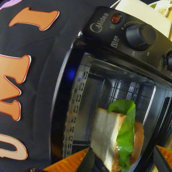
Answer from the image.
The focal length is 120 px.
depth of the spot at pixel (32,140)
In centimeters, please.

56.2

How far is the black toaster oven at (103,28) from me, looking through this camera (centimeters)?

9.0

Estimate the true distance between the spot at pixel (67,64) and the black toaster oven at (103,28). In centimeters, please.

4.6

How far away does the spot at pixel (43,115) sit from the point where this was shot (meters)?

0.558

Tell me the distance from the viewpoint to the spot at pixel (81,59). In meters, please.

0.100

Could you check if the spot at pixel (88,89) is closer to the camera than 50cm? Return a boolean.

True

